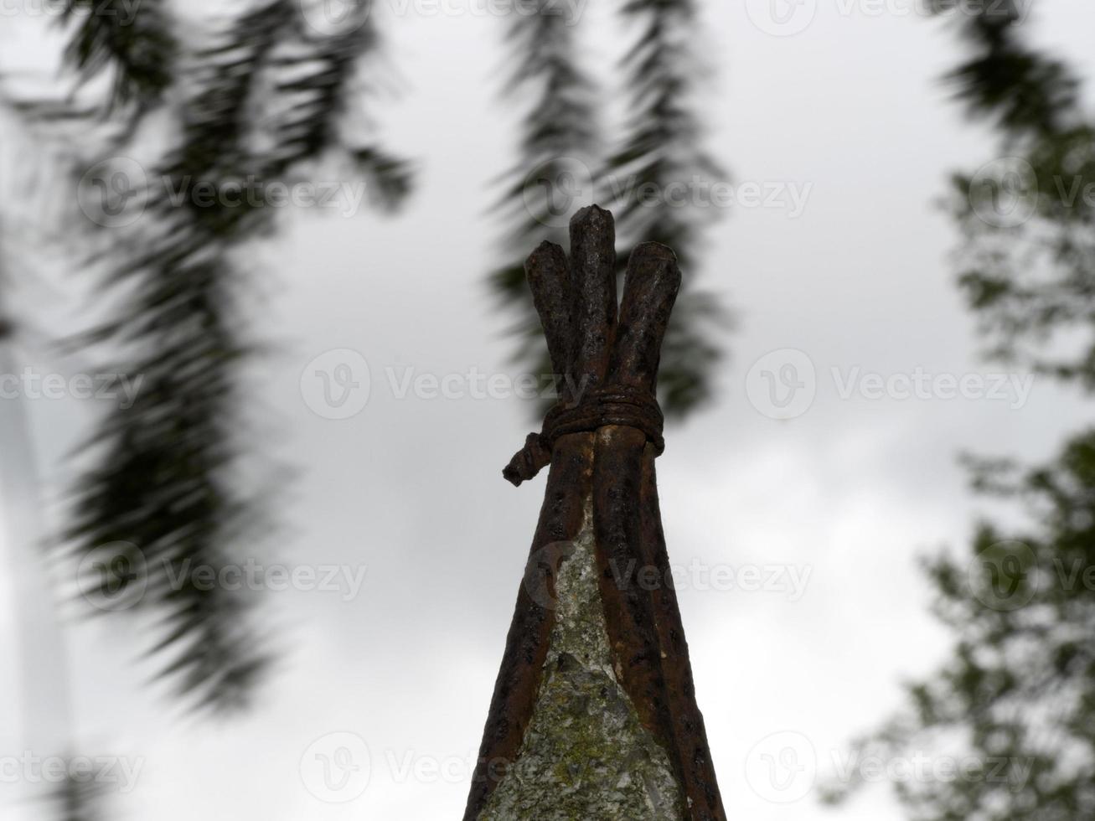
1. Guess the length of the tied metal wire at (585, 423).
Approximately 6.5 centimeters
